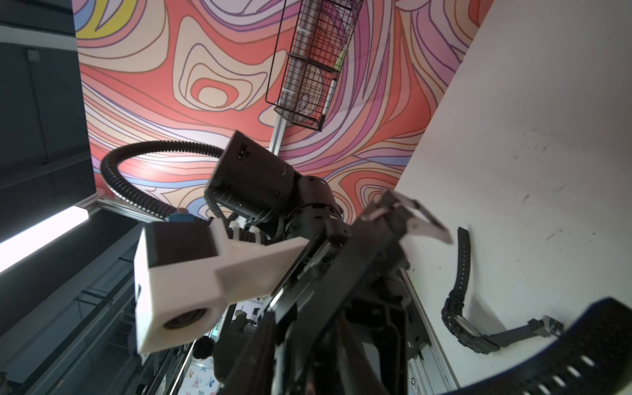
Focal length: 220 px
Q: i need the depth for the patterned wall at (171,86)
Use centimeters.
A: The camera is 62.7cm from the patterned wall at (171,86).
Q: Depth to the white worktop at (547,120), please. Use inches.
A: Looks like 11.5in.
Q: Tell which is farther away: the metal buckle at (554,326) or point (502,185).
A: Point (502,185) lies farther out.
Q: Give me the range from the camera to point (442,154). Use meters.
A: Roughly 0.483m from the viewpoint.
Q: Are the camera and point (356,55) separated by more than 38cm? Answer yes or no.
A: Yes.
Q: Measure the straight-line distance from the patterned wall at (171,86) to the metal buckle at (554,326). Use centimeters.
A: They're about 85.9cm apart.
